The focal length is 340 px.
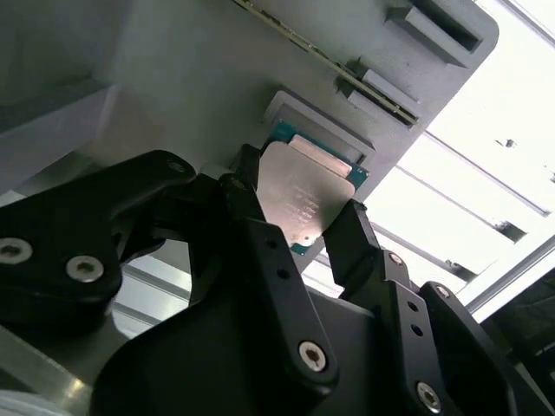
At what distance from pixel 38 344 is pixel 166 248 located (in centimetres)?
16.4

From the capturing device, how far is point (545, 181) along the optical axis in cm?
19.3

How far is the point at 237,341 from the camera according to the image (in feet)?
0.223

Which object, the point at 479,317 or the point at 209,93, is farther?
the point at 479,317

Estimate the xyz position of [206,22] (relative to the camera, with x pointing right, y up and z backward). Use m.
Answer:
(-0.031, 0.082, -0.152)

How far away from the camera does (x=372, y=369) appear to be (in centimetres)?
7.4

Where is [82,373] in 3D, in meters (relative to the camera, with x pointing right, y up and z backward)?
(-0.031, -0.027, -0.055)

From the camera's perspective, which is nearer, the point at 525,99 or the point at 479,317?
the point at 525,99

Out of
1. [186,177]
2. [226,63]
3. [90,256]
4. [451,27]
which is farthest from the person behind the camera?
[226,63]

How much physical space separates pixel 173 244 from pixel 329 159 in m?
0.122

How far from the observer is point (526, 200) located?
20.0 cm

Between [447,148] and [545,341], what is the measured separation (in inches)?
61.96

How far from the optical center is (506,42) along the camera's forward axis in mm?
159

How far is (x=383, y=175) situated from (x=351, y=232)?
2.44 inches

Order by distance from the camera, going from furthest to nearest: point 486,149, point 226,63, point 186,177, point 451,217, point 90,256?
point 451,217 > point 486,149 > point 226,63 > point 186,177 > point 90,256

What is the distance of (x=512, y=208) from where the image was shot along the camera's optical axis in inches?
7.97

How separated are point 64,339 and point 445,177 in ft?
0.633

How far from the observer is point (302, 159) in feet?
0.451

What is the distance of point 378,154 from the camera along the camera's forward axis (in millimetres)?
178

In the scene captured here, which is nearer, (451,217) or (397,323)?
(397,323)

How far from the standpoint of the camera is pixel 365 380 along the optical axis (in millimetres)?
70

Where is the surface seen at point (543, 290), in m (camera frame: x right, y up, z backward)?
(0.986, -0.313, -1.253)
